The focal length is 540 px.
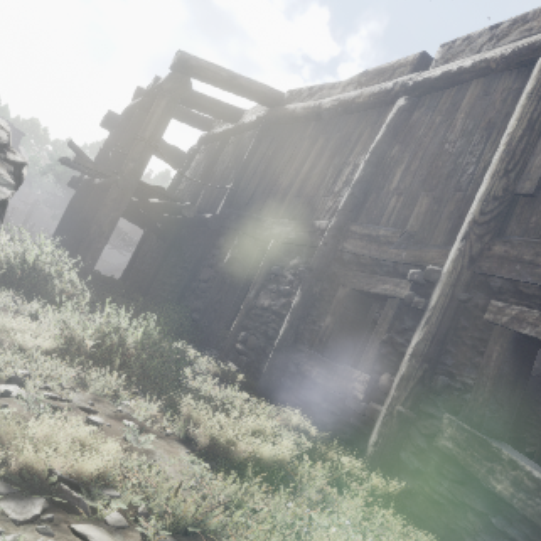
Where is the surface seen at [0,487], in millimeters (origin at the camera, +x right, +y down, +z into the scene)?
(-1176, 959, 2361)

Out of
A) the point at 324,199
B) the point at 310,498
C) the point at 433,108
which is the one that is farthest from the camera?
the point at 324,199

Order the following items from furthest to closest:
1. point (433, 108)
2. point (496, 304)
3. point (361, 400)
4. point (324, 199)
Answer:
point (324, 199) → point (433, 108) → point (361, 400) → point (496, 304)

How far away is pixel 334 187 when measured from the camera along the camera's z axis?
8341 millimetres

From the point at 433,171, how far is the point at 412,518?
3999 mm

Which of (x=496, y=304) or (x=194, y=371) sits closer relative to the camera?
(x=496, y=304)

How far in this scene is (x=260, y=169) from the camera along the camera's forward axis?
1112cm

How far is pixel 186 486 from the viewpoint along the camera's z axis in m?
3.20

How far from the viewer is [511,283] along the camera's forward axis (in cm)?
483

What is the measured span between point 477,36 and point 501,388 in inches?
189

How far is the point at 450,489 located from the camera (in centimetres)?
433

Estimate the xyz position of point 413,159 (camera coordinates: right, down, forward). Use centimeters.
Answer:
(185, -140, 694)

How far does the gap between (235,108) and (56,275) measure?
7.76m

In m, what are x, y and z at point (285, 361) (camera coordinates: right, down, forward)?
(0.22, 1.24, 7.16)

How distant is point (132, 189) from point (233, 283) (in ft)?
9.49

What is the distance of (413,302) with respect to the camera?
18.4 feet

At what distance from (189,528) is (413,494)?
266 cm

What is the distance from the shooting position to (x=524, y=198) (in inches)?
203

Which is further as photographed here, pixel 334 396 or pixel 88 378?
pixel 334 396

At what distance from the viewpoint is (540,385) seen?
46.1 feet

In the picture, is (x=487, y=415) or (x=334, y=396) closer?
(x=487, y=415)

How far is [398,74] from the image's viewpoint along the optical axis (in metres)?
8.35

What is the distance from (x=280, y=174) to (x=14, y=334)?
21.2ft
